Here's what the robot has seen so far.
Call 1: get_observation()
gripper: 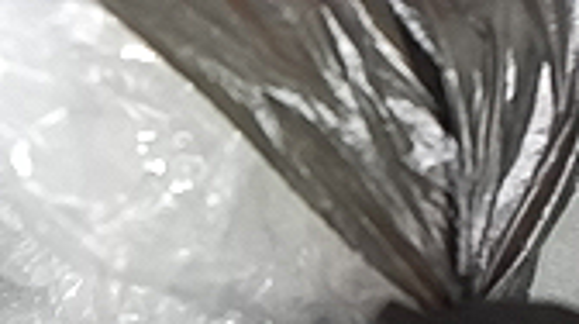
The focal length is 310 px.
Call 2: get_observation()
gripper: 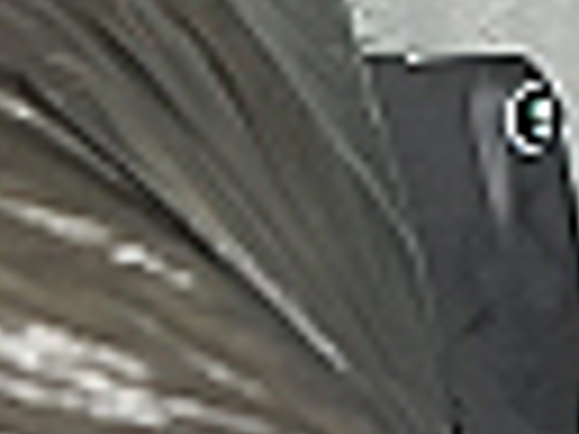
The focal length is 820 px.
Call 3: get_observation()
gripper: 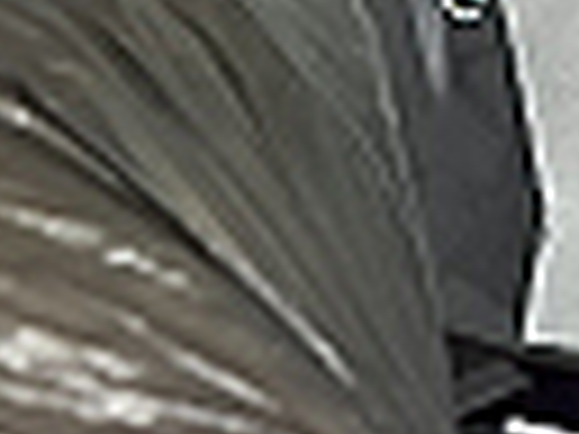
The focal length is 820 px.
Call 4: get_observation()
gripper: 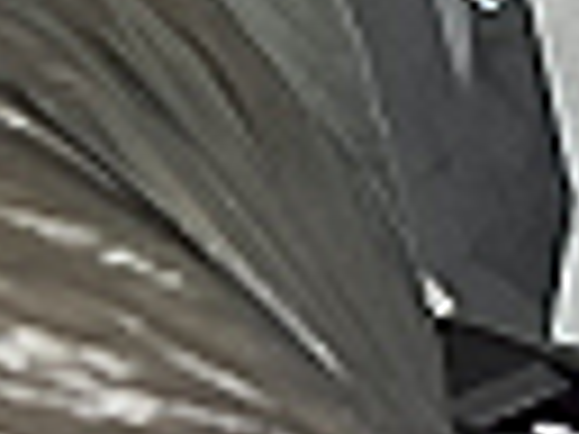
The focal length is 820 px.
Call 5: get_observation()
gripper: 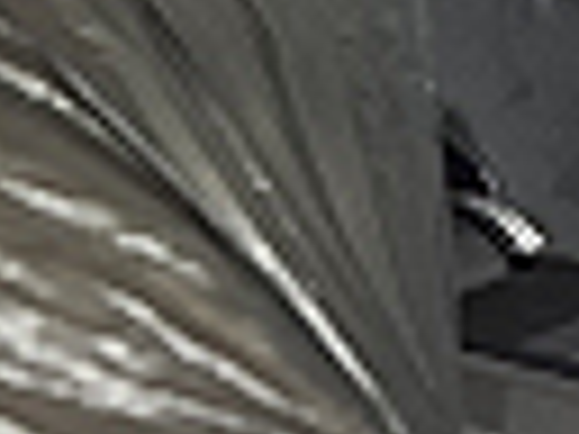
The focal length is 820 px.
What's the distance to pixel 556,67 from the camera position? 606 millimeters
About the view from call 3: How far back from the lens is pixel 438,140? 656 millimeters
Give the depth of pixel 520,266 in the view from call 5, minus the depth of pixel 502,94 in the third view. -282 millimeters
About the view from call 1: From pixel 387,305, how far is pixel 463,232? 43 millimeters
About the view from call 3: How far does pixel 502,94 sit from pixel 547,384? 376 millimeters
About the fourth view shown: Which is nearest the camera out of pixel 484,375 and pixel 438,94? pixel 484,375
